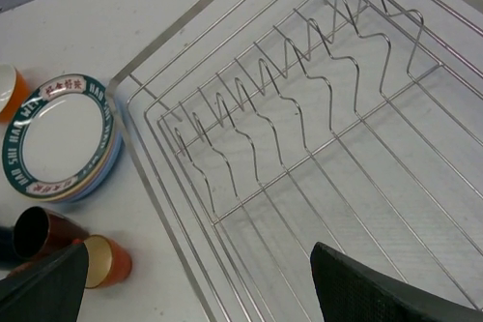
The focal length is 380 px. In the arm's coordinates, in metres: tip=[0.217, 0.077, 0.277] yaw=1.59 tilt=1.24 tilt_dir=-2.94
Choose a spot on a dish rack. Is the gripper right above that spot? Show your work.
Dish rack: at (318, 195)
Where the gripper would land: (328, 283)
Gap right in the image: about -0.001 m
Gap up in the image: about 0.089 m
Image right, in the arm's axes = (cos(yaw), sin(yaw)) = (cos(1.59), sin(1.59)) = (-0.019, 1.000)
Image up, in the arm's axes = (-sin(yaw), cos(yaw)) = (-1.000, -0.019)
Move = gap right * image right + gap up * image up = -0.001 * (-0.019, 1.000) + 0.089 * (-1.000, -0.019) = (-0.089, -0.003) m
New position = tip + move = (0.217, 0.077) + (-0.089, -0.003) = (0.128, 0.074) m
Distance to move = sqrt((-0.089)^2 + (-0.003)^2) = 0.089 m
Lined up (within 0.02 m)? 0.089 >= 0.02, so no
